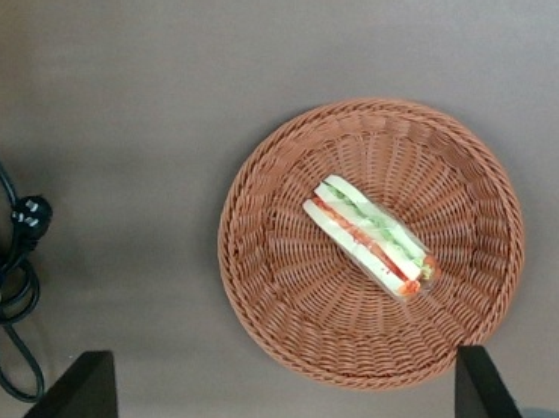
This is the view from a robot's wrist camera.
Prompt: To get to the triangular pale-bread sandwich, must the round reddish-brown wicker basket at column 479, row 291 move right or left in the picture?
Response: left

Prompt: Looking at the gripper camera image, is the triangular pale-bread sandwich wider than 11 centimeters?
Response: no

